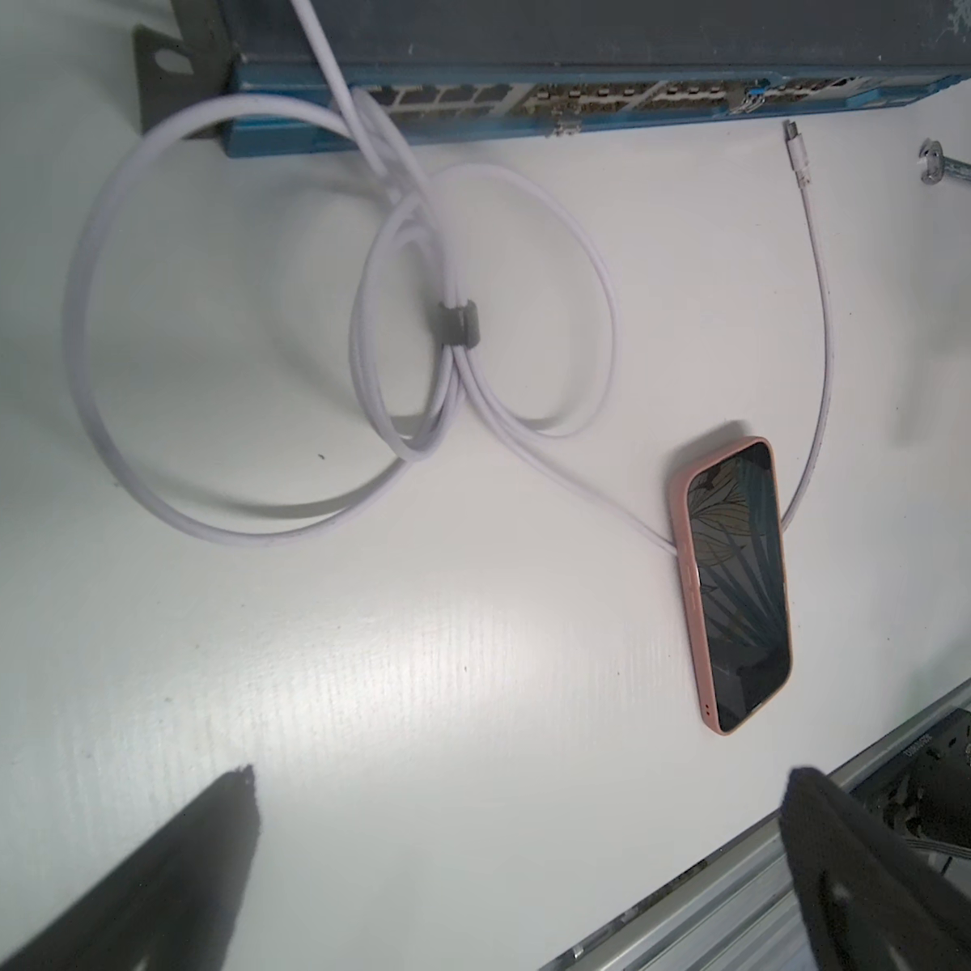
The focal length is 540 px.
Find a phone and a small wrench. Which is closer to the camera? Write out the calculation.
Phone: at (726, 527), depth ≈ 29.1 cm
Small wrench: at (942, 167), depth ≈ 40.3 cm
Depths: 29.1 < 40.3
Answer: phone
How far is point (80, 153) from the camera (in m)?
0.148
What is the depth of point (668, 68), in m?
0.201
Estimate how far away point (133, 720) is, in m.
0.164
